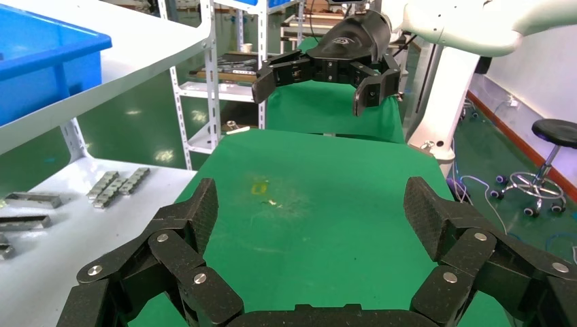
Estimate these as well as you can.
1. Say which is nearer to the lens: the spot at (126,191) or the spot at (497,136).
That's the spot at (126,191).
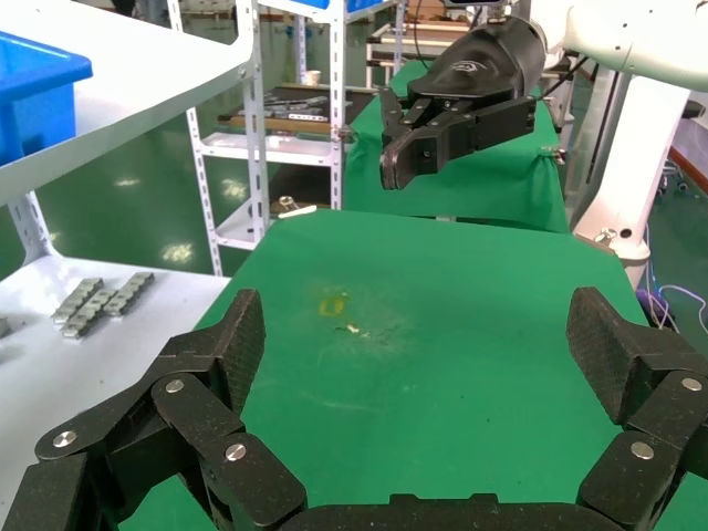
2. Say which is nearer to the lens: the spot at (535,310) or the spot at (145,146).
That's the spot at (535,310).
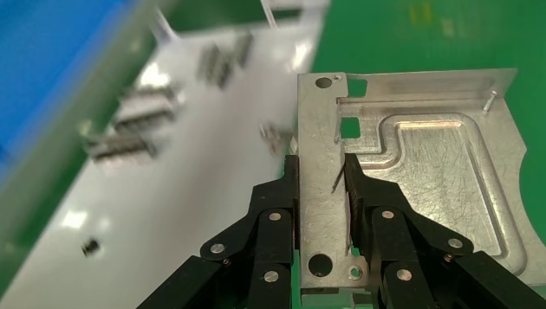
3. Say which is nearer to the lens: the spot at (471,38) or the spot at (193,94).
That's the spot at (471,38).
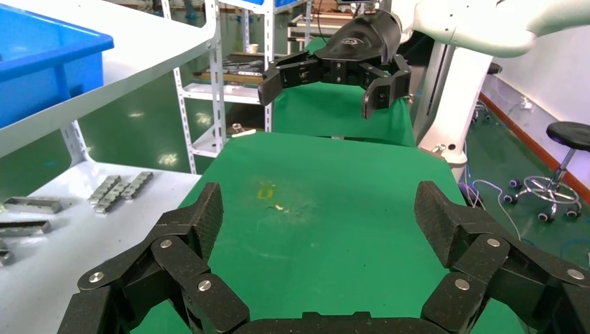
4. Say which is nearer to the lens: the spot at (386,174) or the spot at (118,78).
That's the spot at (118,78).
